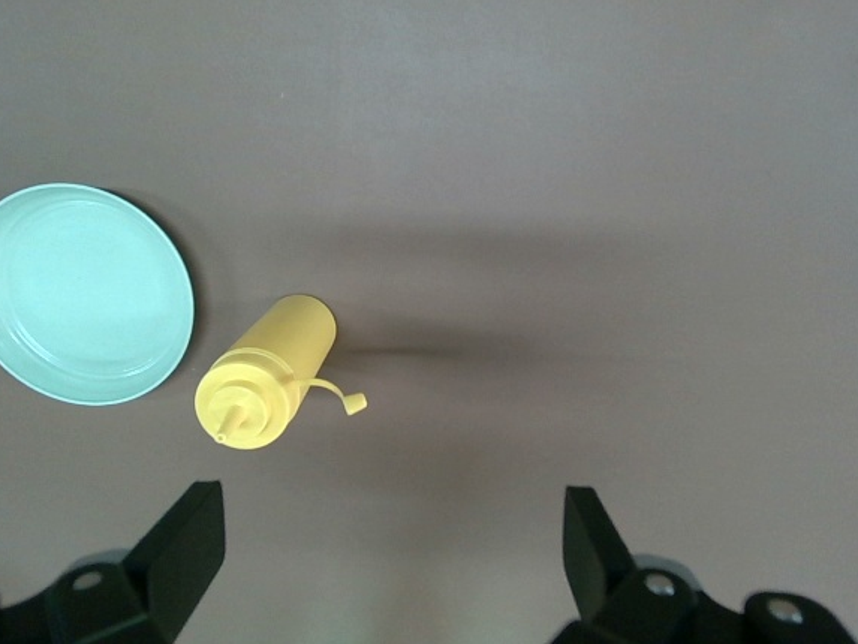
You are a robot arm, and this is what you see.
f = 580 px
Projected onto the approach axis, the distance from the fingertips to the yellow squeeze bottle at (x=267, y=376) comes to 20 cm.
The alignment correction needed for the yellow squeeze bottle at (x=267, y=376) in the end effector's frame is 9 cm left and 2 cm down.
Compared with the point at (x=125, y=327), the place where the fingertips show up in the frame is lower.
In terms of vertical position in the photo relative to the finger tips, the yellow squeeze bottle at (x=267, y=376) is further up.
